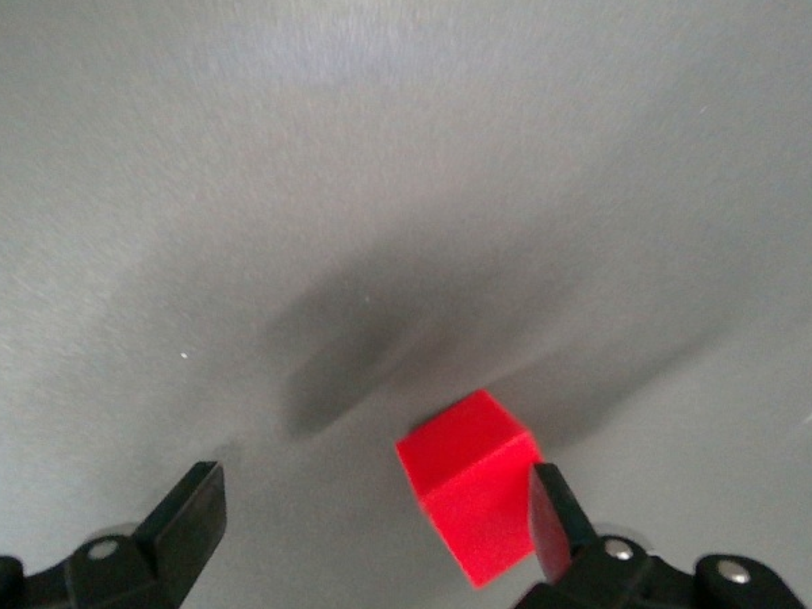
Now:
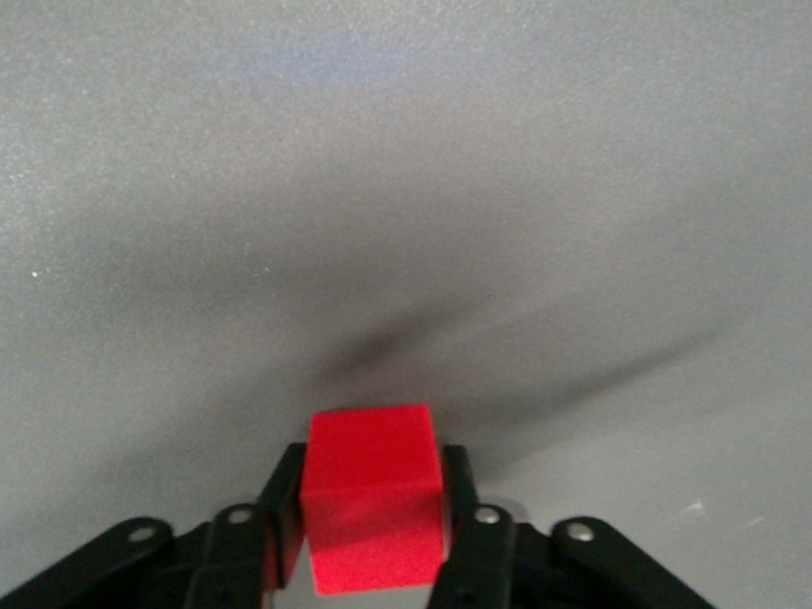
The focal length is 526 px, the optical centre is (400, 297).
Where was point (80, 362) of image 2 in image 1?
[232, 418]
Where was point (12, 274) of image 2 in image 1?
[165, 358]
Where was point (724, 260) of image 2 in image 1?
[766, 178]
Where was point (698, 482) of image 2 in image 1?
[808, 391]
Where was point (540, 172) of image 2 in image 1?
[577, 150]
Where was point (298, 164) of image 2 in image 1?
[372, 203]
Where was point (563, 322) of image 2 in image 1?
[634, 275]
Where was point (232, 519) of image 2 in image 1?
on the gripper
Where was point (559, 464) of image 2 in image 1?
[668, 406]
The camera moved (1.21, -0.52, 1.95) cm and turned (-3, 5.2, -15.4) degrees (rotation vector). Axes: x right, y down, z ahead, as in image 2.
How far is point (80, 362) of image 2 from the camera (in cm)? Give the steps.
Same point in image 1: (232, 418)
Lens distortion: small
Corrected for the turn = (232, 418) rotated by (3, -5.2, 15.4) degrees = (156, 337)
Shift in x = 156 − 80 = 76 px
Pixels from centre = 156 − 400 = -244 px
Depth = (focal length × move right − pixels from centre × move ahead) / shift = (526 × 1.21 − (-244) × 1.95) / 76 = (636.46 − (-475.8)) / 76 = 1112.26 / 76 = 14.6 cm
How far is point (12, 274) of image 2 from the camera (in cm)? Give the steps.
Same point in image 1: (165, 358)
Lens distortion: small
Corrected for the turn = (165, 358) rotated by (3, -5.2, 15.4) degrees = (102, 259)
Shift in x = 102 − 12 = 90 px
Pixels from centre = 102 − 400 = -298 px
Depth = (focal length × move right − pixels from centre × move ahead) / shift = (526 × 1.21 − (-298) × 1.95) / 90 = (636.46 − (-581.1)) / 90 = 1217.56 / 90 = 13.5 cm
